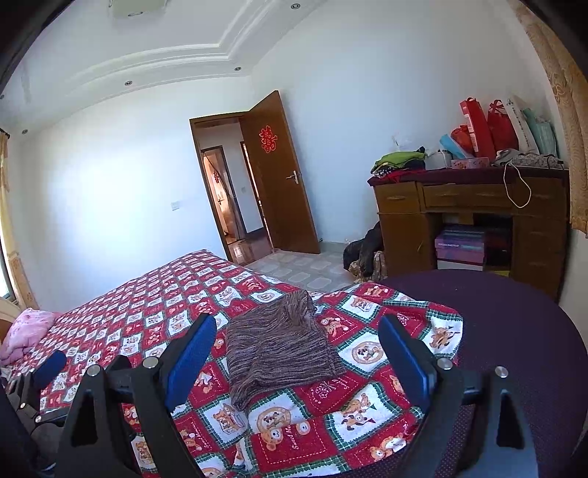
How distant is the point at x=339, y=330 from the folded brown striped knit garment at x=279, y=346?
A string stretched from the folded brown striped knit garment at x=279, y=346 to the point at x=339, y=330 would measure 113 millimeters.
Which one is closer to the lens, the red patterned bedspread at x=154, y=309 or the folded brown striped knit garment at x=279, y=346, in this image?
For the red patterned bedspread at x=154, y=309 versus the folded brown striped knit garment at x=279, y=346, closer to the camera is the folded brown striped knit garment.
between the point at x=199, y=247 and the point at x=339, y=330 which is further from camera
Between the point at x=199, y=247 and the point at x=339, y=330, the more distant from the lens is the point at x=199, y=247.
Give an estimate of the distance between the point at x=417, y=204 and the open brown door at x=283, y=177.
The distance separating the point at x=417, y=204 and the open brown door at x=283, y=177 is roughly 1854 millimeters.
